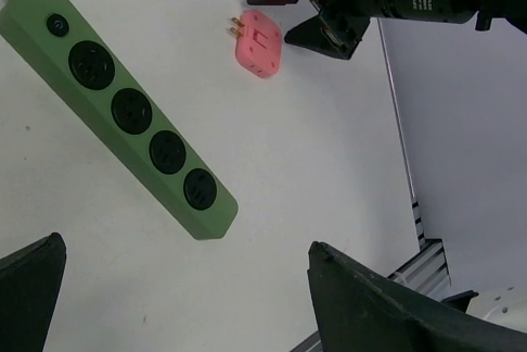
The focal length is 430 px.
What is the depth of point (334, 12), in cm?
40.1
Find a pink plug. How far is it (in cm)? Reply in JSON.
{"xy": [258, 49], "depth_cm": 45.9}
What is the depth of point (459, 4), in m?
0.326
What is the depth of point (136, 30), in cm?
37.7
